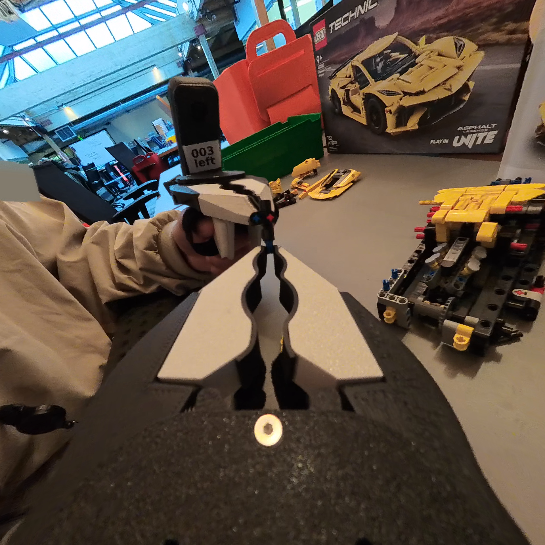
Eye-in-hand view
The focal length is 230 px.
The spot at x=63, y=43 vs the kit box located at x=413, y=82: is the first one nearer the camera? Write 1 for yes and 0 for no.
0

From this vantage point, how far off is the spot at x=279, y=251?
Its depth is about 5.0 inches.

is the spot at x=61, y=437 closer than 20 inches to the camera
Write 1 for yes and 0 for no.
1

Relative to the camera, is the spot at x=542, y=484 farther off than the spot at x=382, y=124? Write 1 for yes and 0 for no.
0

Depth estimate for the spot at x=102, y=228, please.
15.0 inches or so.

